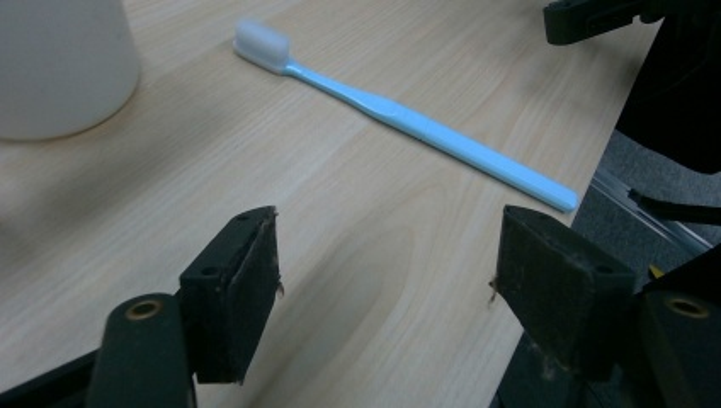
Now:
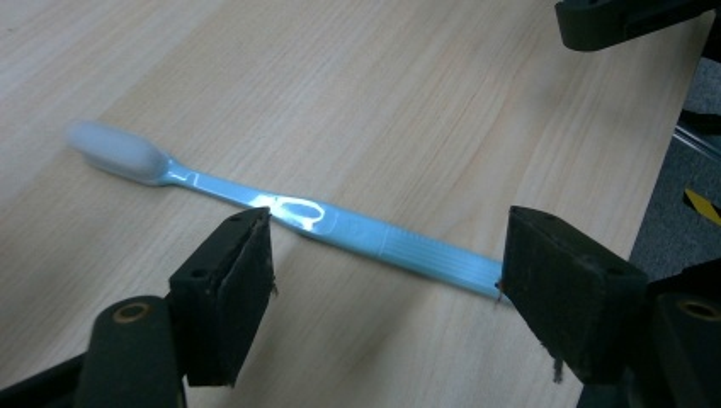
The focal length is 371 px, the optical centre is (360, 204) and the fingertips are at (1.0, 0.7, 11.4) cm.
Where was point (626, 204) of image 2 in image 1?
[582, 160]
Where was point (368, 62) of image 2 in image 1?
[417, 37]
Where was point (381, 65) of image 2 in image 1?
[425, 40]
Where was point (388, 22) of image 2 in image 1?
[430, 19]
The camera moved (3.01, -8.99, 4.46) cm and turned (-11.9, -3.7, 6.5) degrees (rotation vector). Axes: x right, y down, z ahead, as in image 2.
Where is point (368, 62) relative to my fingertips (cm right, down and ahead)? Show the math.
Match in image 1: (417, 37)
Lens distortion: small
Corrected for the turn = (417, 37) rotated by (11.9, 3.7, -6.5) degrees = (424, -77)
Disparity in y = -77 - 62 = -139 px
Pixels from centre = -77 - 204 = -281 px
Depth = (focal length * move down - pixels from centre * move ahead) / disparity = (371 * (-8.99) - (-281) * 4.46) / (-139) = (-3335.29 - (-1253.26)) / (-139) = -2082.03 / (-139) = 15.0 cm
Right of the camera = (x - centre x) * depth / focal length = (368 - 360) * 15.0 / 371 = 0.3 cm
Down from the camera = (y - centre y) * depth / focal length = (62 - 204) * 15.0 / 371 = -5.7 cm
From the fingertips = (right, down, depth) - fingertips = (0.3, -5.7, 15.0) - (1.0, 0.7, 11.4) = (-0.7, -6.4, 3.6) cm
Between the fingers? no
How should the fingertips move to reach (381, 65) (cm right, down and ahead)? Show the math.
Match in image 1: (425, 40)
Lens distortion: small
Corrected for the turn = (425, 40) rotated by (11.9, 3.7, -6.5) degrees = (434, -75)
Disparity in y = -75 - 65 = -140 px
Pixels from centre = -75 - 204 = -279 px
Depth = (focal length * move down - pixels from centre * move ahead) / disparity = (371 * (-8.99) - (-279) * 4.46) / (-140) = (-3335.29 - (-1244.34)) / (-140) = -2090.95 / (-140) = 14.9 cm
Right of the camera = (x - centre x) * depth / focal length = (381 - 360) * 14.9 / 371 = 0.8 cm
Down from the camera = (y - centre y) * depth / focal length = (65 - 204) * 14.9 / 371 = -5.6 cm
From the fingertips = (right, down, depth) - fingertips = (0.8, -5.6, 14.9) - (1.0, 0.7, 11.4) = (-0.2, -6.3, 3.5) cm
Between the fingers? no
